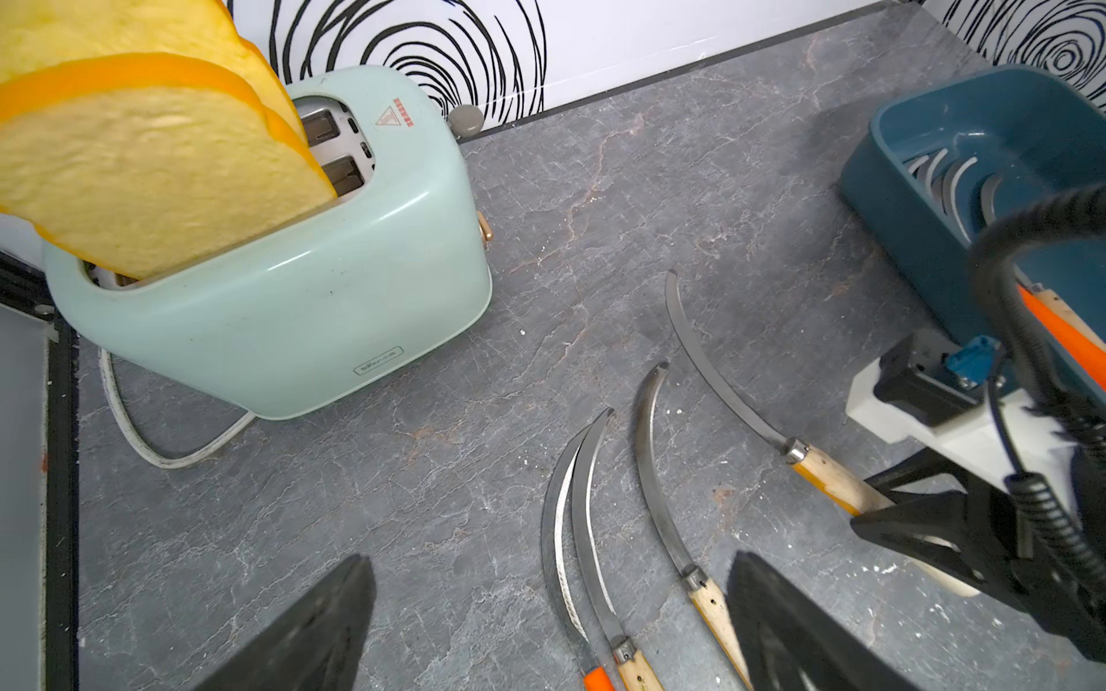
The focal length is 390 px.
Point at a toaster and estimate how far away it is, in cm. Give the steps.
Position in the image: (281, 322)
Edges: (137, 364), (460, 154)
Size in the image = √((460 - 137)² + (364 - 154)²) = 385 px
Physical size ≈ 20.8 cm
Depth = focal length × physical size / size in the image = 390 × 20.8 / 385 = 21.1 cm
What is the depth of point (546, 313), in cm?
37.3
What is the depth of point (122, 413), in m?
0.32
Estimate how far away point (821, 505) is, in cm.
31.8
